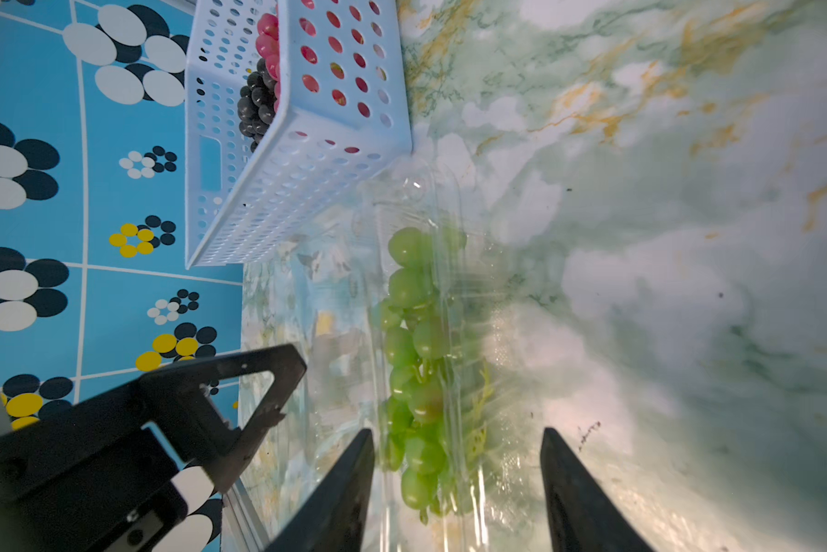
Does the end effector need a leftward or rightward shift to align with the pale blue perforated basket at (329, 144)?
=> left
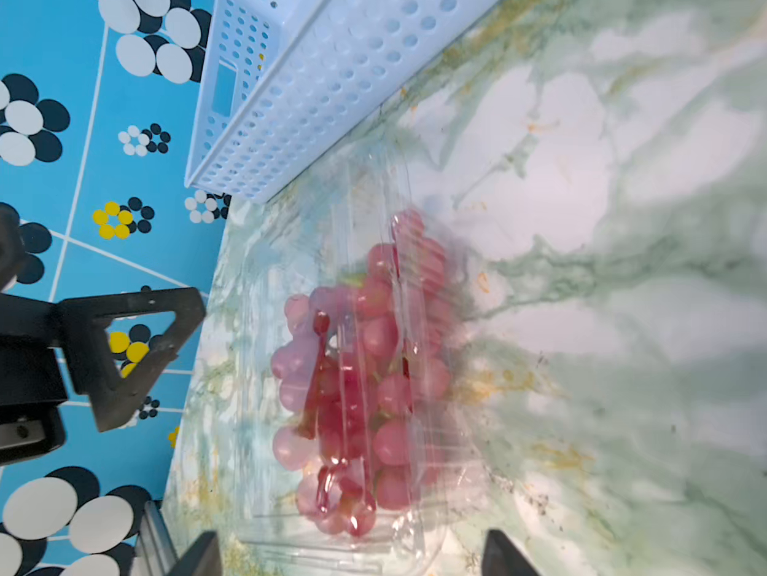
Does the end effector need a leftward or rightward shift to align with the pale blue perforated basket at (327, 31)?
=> left
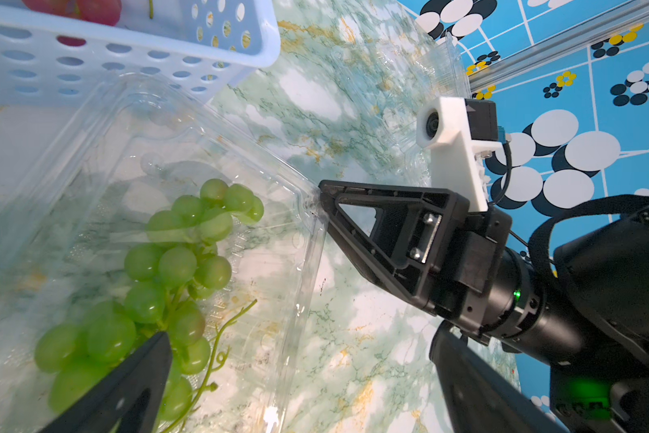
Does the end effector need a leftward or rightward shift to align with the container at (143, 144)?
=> left
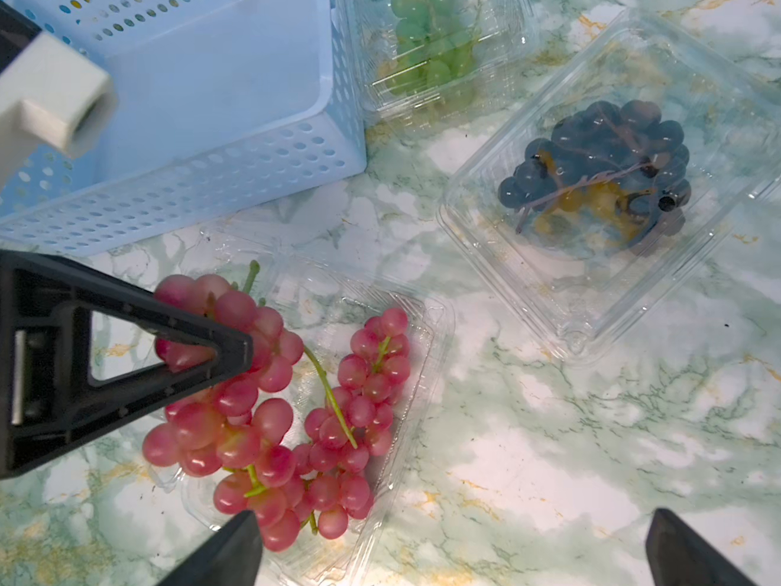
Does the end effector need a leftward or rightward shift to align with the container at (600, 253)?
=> right
